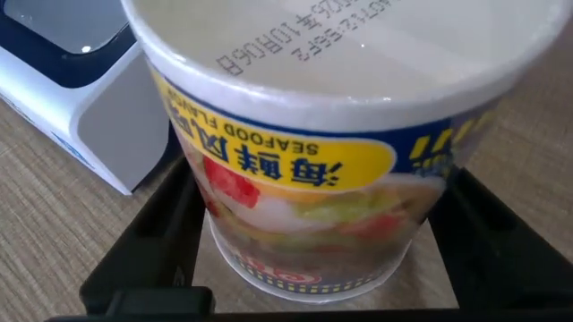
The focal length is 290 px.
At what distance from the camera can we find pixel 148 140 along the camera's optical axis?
0.446 feet

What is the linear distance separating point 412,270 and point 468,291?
4.1 cm

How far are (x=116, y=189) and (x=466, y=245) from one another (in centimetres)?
14.2

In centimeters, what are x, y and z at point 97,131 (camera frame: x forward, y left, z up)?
(11.4, 7.4, 1.1)

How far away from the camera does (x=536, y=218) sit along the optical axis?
0.132 m

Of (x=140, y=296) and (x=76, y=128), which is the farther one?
(x=76, y=128)

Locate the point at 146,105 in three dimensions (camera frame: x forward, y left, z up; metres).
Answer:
(0.129, 0.061, 0.024)

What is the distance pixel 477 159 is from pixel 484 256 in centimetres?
8.6

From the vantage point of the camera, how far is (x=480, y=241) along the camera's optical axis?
0.260ft

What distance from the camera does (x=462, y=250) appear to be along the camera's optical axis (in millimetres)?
88

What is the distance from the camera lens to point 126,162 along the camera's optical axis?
0.130m

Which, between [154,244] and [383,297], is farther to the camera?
[383,297]

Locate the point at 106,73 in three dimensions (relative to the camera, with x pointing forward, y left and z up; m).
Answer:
(0.111, 0.068, 0.033)

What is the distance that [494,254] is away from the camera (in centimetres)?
7.4

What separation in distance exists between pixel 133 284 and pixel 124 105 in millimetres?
81

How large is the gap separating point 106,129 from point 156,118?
23 mm

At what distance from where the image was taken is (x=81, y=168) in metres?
0.140

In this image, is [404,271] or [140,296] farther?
[404,271]

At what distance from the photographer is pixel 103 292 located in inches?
2.54

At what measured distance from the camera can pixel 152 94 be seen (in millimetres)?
129
